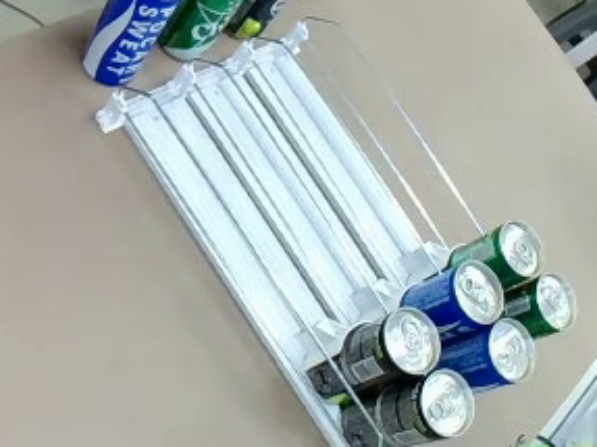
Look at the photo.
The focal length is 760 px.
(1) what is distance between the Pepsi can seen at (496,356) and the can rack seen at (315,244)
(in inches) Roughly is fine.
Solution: 8
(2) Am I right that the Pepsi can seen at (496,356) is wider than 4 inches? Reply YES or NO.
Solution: NO
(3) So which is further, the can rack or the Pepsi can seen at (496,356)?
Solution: can rack
